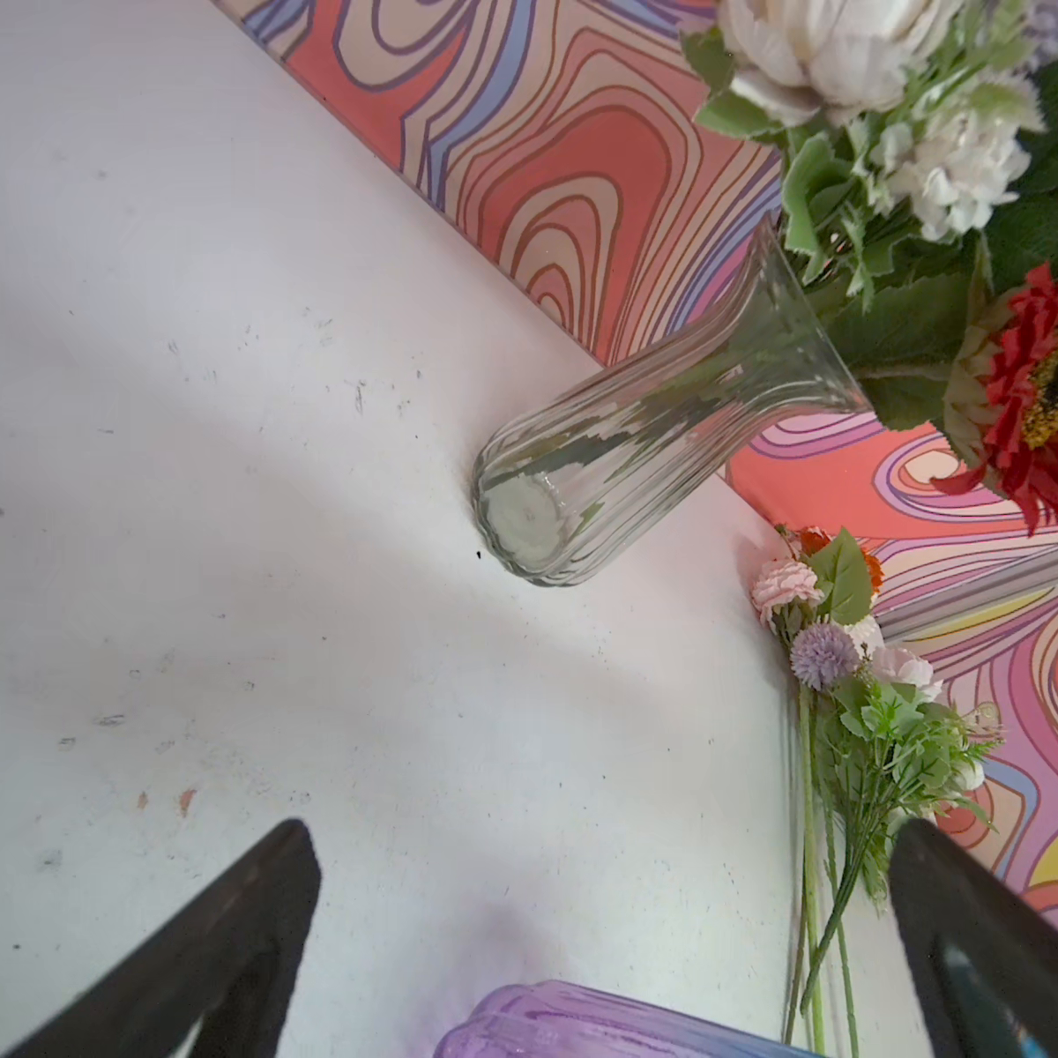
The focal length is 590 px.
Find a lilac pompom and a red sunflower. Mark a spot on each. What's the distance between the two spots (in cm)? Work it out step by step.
Lilac pompom: pixel (823, 651), depth ≈ 53.4 cm
Red sunflower: pixel (1041, 416), depth ≈ 19.8 cm
Difference in the image plane ≈ 15.3 cm
Depth difference = 53.4 - 19.8 = 33.6 cm
Total distance = √(difference in the image plane² + depth difference²) = √(15.3² + 33.6²) = 36.9 cm
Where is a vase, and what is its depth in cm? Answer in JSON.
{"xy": [594, 465], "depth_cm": 31.4}
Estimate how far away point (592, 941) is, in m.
0.295
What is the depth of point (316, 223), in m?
0.359
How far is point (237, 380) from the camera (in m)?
0.277
